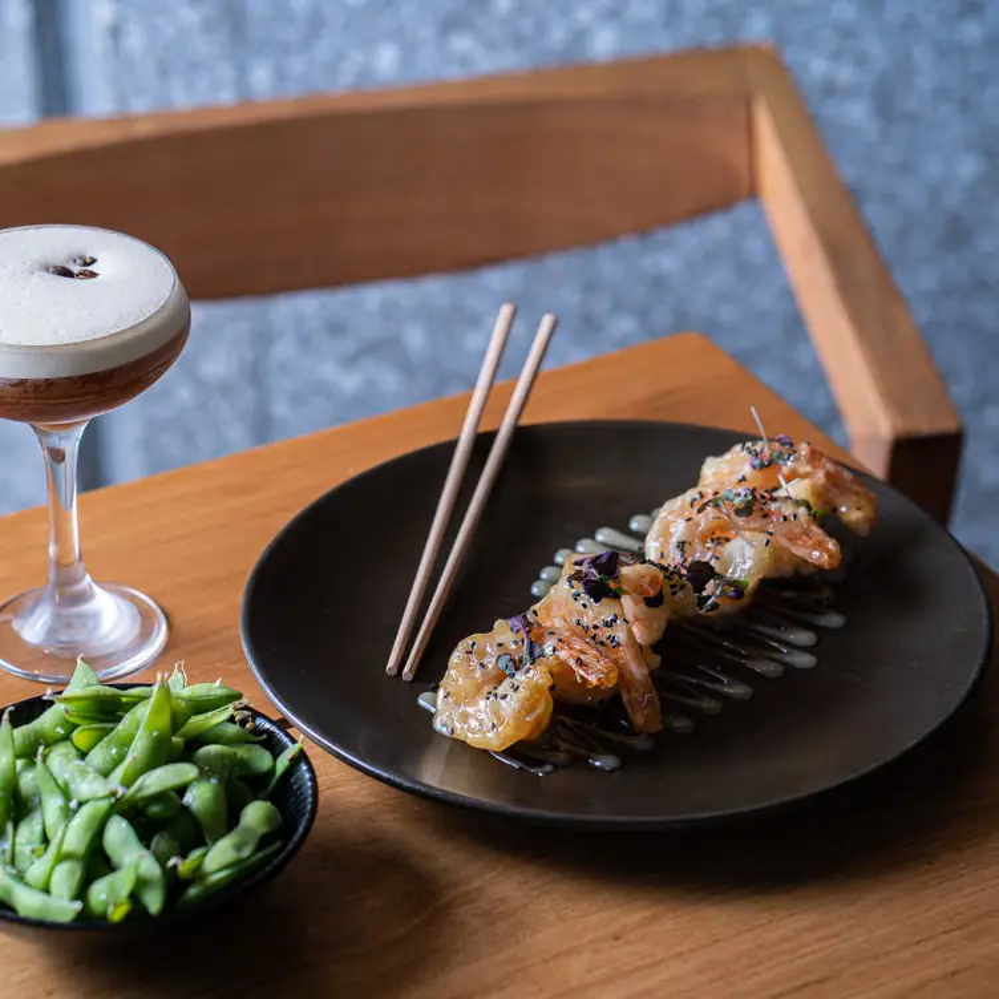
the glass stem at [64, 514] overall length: 7 cm
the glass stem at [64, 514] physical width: 1 cm
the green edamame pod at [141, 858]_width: 1 cm
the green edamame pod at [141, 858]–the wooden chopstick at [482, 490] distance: 27 cm
